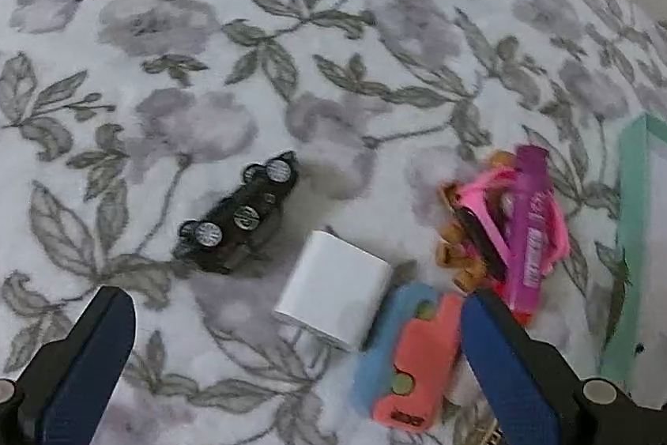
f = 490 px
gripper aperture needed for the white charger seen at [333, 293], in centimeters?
Just about 4.2 cm.

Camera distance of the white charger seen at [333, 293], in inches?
I'd estimate 8.2 in.

